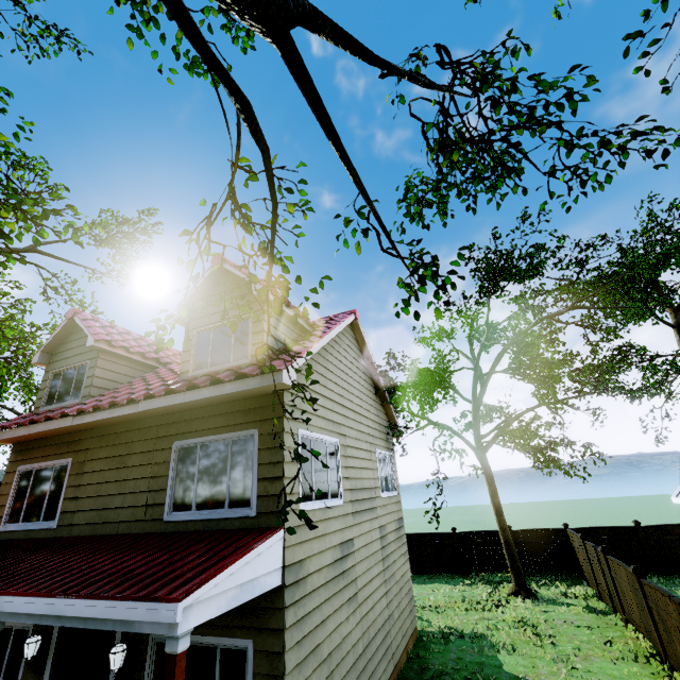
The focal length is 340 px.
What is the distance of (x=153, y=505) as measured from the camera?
21.1ft

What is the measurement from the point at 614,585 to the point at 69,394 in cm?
1637

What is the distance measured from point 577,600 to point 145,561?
14786mm

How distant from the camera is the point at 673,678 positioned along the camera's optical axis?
695cm

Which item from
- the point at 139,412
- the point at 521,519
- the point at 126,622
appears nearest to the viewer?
the point at 126,622

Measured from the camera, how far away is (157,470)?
667 centimetres

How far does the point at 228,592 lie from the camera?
4074mm

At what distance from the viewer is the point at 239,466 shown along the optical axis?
19.9ft

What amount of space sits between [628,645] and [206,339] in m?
13.4

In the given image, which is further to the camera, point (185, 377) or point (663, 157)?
point (185, 377)

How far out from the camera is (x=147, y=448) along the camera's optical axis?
274 inches

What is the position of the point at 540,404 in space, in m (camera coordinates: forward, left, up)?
(15.08, -8.88, -2.85)

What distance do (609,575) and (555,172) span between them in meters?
12.2

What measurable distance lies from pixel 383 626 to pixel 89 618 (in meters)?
6.89

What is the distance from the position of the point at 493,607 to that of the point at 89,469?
13555mm

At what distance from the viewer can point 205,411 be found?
6.73 meters

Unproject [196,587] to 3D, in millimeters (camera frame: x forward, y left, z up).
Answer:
(3639, 1541, -2644)

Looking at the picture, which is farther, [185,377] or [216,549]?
[185,377]

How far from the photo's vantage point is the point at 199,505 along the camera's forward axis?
611 centimetres

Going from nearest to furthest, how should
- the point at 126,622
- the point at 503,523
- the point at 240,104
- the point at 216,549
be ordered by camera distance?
the point at 240,104, the point at 126,622, the point at 216,549, the point at 503,523

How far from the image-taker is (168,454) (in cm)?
671

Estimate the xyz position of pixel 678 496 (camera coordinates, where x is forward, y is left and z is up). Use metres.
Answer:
(12.84, -12.78, -5.92)

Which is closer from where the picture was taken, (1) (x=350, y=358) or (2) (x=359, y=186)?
(2) (x=359, y=186)
